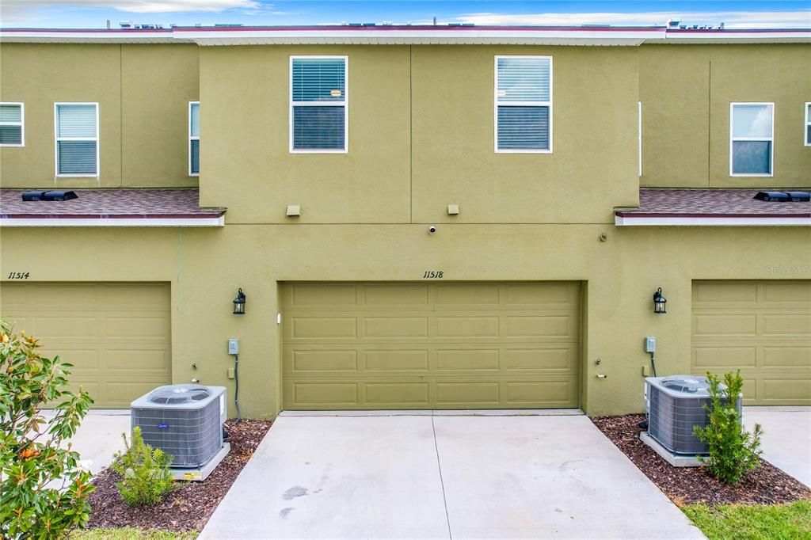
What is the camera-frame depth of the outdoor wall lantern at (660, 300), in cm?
855.5
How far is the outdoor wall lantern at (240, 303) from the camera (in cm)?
847.7
